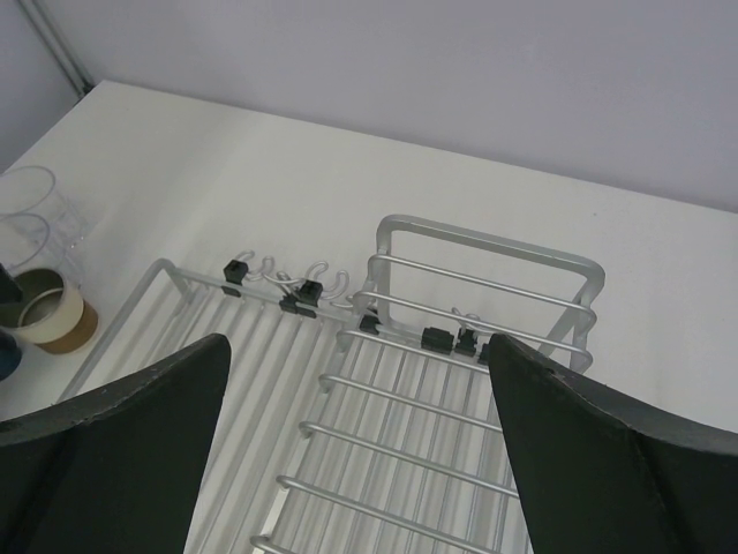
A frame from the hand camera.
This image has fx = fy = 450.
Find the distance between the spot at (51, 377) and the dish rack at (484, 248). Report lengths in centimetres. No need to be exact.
50 centimetres
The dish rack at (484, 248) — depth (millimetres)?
300 millimetres
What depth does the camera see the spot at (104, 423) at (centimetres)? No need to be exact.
8 centimetres
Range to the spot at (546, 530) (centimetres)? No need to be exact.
10 centimetres
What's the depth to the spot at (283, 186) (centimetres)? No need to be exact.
66 centimetres
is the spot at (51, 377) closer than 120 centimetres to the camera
Yes
